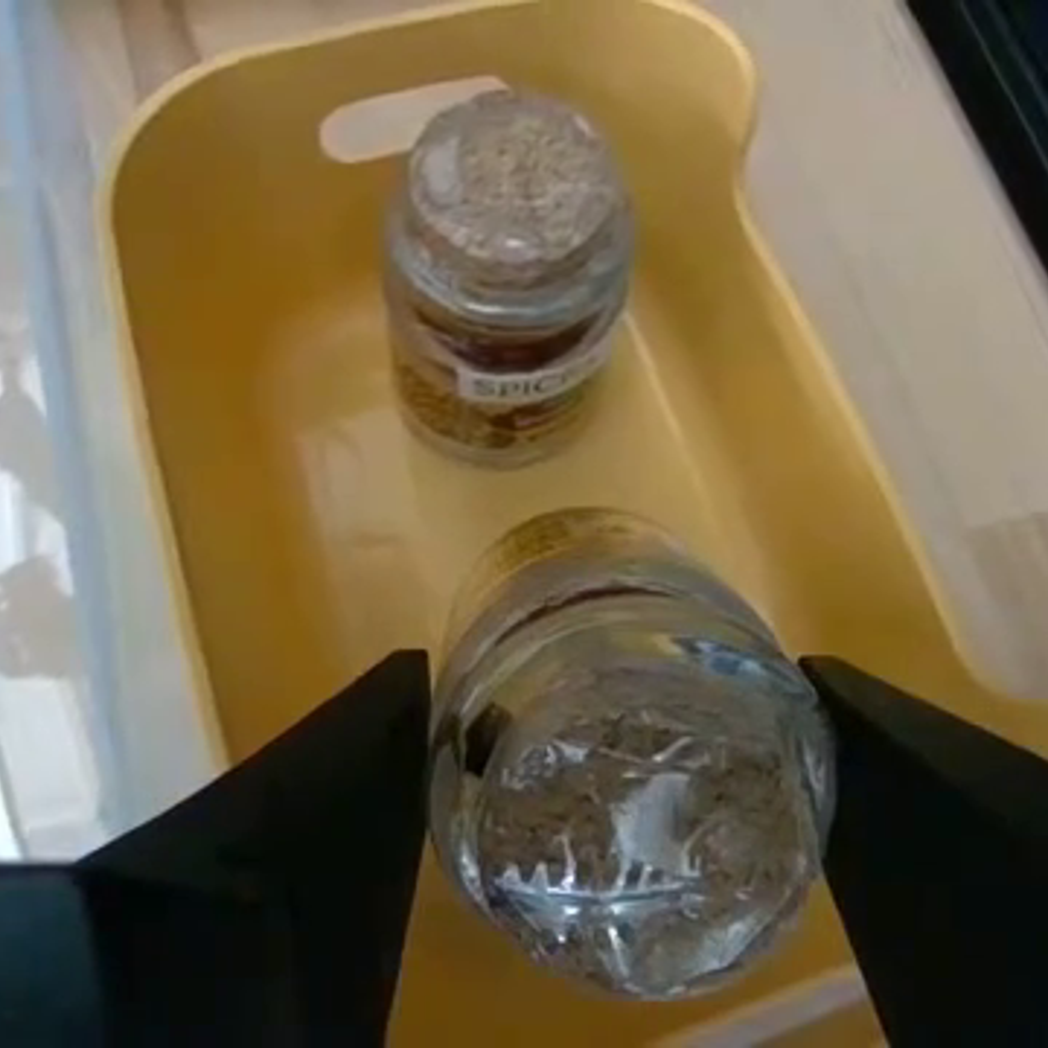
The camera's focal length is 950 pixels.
<question>in the frame, does the jar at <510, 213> sit left or right of the yellow tray at <330, 522>?</question>
<answer>Right</answer>
<question>With the gripper camera view in mind, would the jar be wider than 5 centimetres?</question>
<answer>No</answer>
<question>Assuming the jar stays put, should the yellow tray at <330, 522> be carried down or up in the picture to reach it?</question>
<answer>Up</answer>
